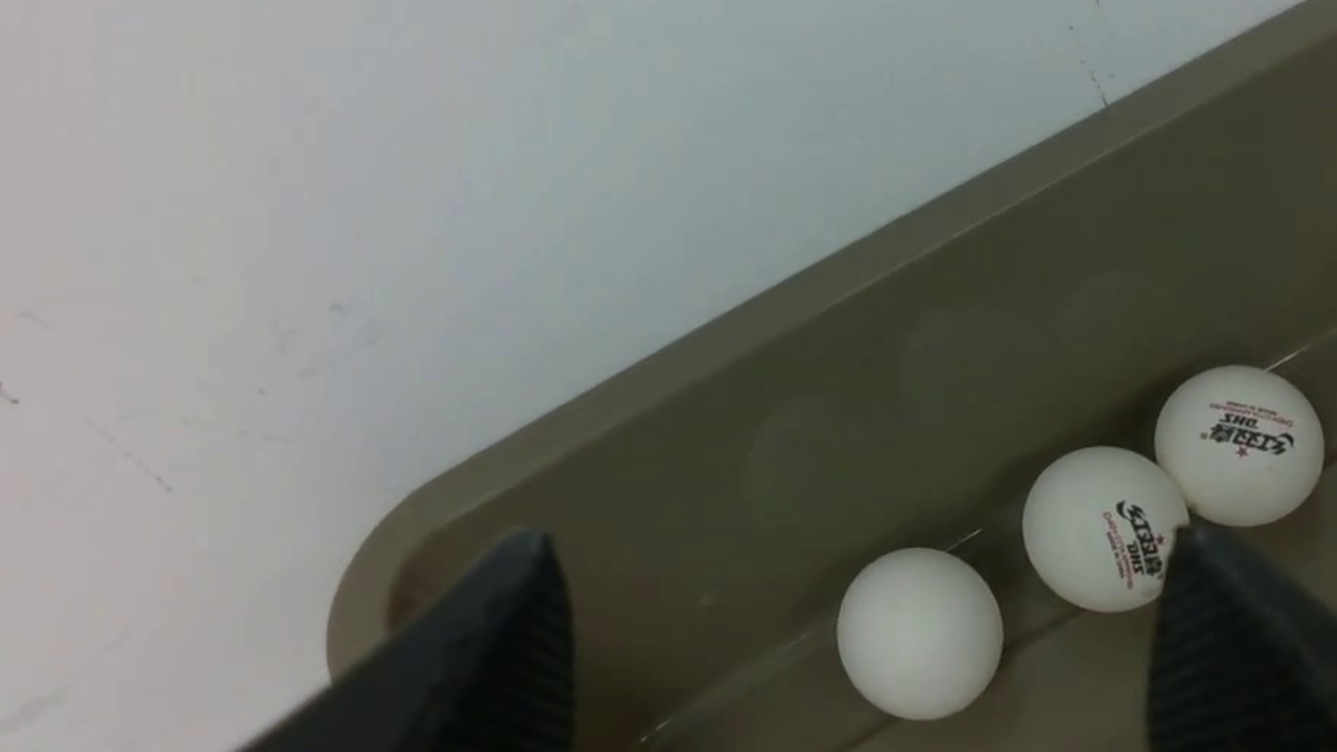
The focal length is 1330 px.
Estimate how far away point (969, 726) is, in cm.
31.6
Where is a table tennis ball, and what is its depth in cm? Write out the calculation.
Pixel: (920, 616)
Edge pixels: (905, 718), (933, 549)
Size in the image = √((933 - 905)² + (718 - 549)²) = 171 px
Physical size ≈ 3.8 cm
Depth = focal length × physical size / size in the image = 1330 × 3.8 / 171 = 29.6 cm
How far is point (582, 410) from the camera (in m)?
0.291
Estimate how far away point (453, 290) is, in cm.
26.6
